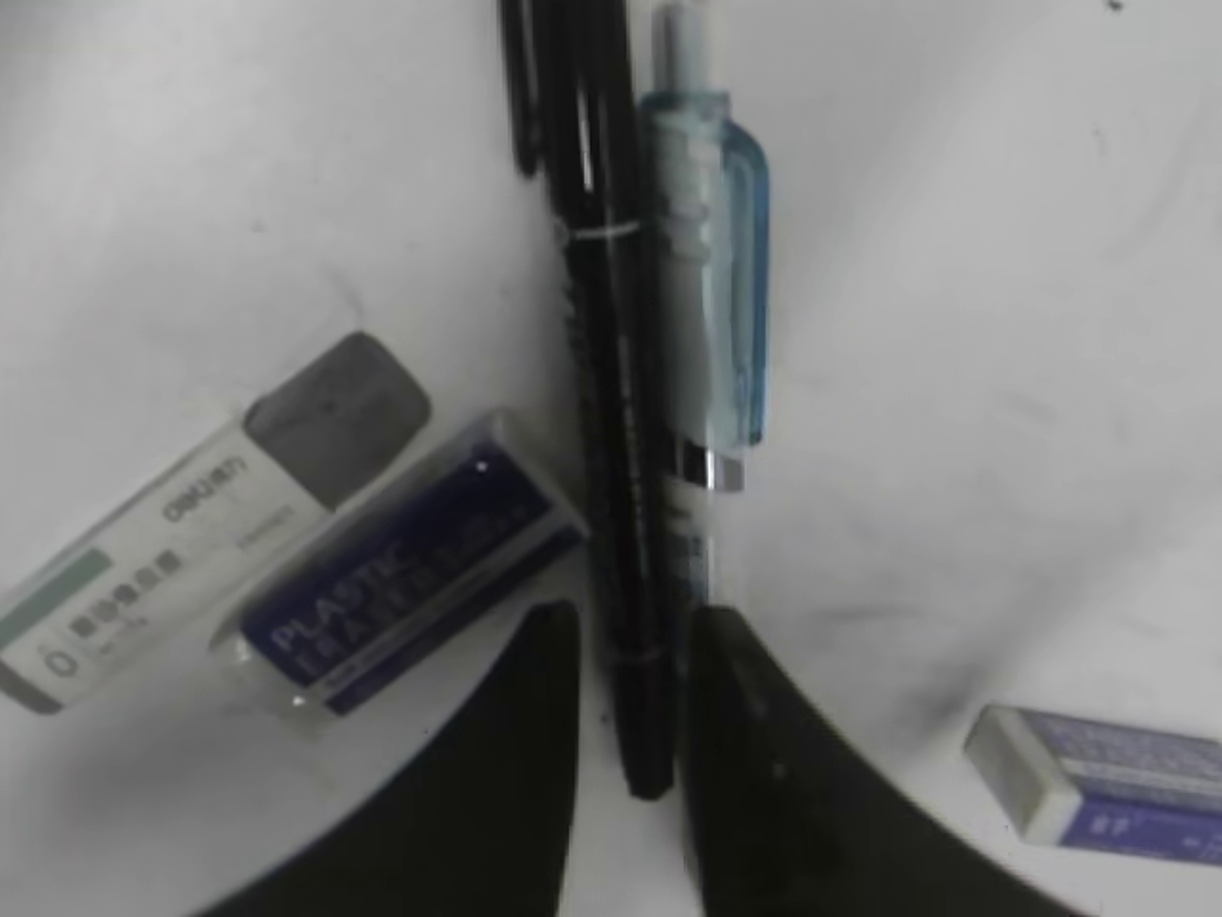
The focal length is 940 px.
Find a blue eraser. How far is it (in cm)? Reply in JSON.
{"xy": [403, 583], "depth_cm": 12.3}
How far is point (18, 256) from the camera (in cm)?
11.2
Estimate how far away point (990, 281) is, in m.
0.13
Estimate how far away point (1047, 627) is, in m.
0.15
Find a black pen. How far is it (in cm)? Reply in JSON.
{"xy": [608, 383], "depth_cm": 11.5}
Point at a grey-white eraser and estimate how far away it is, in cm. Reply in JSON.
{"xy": [174, 545], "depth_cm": 11.7}
